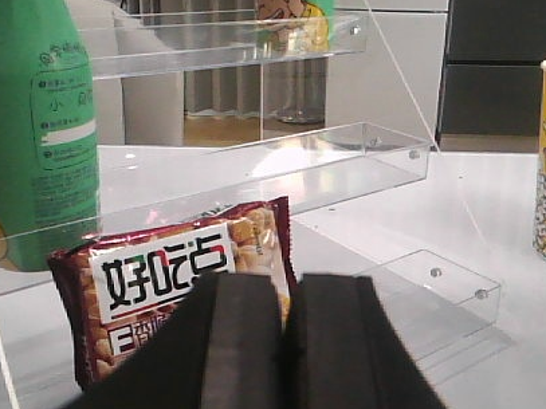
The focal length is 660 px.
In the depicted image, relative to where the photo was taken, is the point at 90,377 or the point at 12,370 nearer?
the point at 90,377

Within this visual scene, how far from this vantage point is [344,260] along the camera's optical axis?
2.019 feet

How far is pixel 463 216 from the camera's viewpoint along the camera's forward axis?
71.6cm

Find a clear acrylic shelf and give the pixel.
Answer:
(192, 35)

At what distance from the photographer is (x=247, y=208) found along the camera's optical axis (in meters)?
0.392

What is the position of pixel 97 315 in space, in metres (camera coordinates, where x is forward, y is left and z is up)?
(0.334, 0.087, -0.055)

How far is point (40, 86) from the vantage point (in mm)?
334

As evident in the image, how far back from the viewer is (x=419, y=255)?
2.042 ft

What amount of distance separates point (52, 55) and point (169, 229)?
0.108 metres

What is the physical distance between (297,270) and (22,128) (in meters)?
0.316

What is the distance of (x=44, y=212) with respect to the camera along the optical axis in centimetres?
35.6

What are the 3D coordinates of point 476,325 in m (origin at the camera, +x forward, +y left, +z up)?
(0.512, -0.158, -0.093)

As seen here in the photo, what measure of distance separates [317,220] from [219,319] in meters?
0.608

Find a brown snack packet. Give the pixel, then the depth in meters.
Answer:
(179, 280), 0.357 meters

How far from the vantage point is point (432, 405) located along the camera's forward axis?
81 millimetres

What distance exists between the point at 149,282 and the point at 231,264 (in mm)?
51

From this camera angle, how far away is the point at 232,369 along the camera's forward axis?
86 millimetres

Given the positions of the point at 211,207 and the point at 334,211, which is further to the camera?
the point at 334,211
